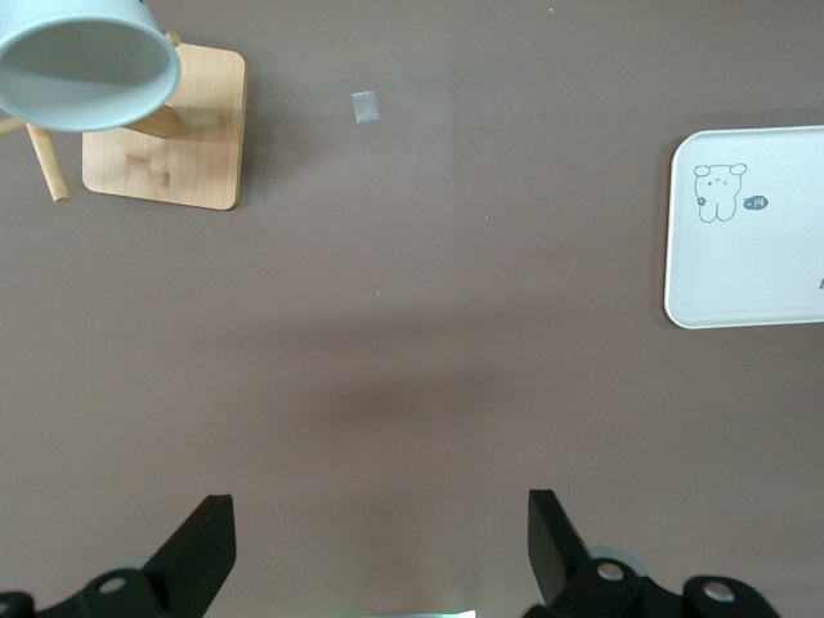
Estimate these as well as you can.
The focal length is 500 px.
What's the approach-axis offset to the cup from the fingertips? Give it in cm. Leave out the unit.
Answer: 16.2
Measure the sideways offset of the cup from the jaws. Give it in cm.
Answer: left by 19.5
